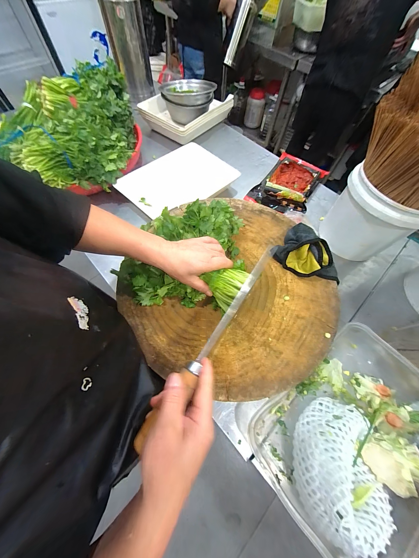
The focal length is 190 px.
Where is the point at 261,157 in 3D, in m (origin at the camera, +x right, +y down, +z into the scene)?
(0.204, -0.479, 0.764)

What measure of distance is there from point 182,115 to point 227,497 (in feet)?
5.351

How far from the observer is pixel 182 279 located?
1.065 ft

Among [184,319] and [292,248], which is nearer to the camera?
[184,319]

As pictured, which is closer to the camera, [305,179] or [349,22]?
[305,179]

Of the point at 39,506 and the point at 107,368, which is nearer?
the point at 39,506

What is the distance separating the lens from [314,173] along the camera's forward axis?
68.5cm

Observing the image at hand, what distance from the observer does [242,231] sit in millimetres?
471

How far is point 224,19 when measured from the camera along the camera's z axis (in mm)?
1180

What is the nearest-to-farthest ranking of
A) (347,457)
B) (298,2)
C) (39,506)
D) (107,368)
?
(39,506) → (107,368) → (347,457) → (298,2)

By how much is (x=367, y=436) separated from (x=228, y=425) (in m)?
0.240

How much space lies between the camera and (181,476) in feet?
0.561

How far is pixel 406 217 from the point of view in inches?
15.74

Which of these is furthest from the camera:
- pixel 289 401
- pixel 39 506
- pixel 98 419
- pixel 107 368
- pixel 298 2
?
pixel 298 2

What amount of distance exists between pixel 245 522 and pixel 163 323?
110.8 centimetres

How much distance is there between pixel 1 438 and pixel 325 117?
186.9 centimetres

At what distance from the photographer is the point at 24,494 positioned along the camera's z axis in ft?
0.415

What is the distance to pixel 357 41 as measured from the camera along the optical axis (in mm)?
864

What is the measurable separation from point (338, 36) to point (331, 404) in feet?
4.927

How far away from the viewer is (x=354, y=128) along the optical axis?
1258 millimetres

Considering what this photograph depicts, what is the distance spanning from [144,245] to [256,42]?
1.937 meters

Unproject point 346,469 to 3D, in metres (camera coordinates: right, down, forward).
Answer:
(0.206, 0.285, 0.290)

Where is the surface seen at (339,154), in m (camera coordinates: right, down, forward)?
(0.996, -0.954, 1.478)
